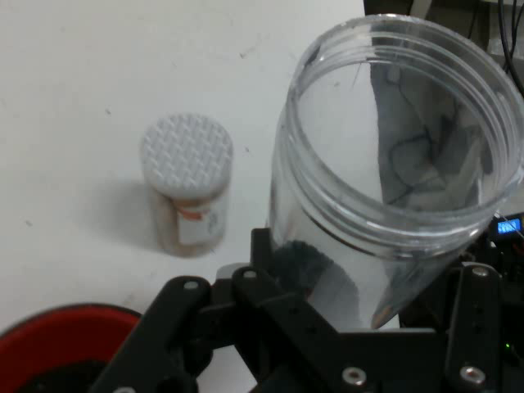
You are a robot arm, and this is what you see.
Operator: What's the minimum gripper opening that fits around the labelled jar at [186, 151] (cm)? Return JSON.
Robot: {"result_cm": 5.5}
Operator: How far is the labelled jar at [186, 151] from where the picture was taken (cm)? Return JSON.
Robot: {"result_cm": 34.3}
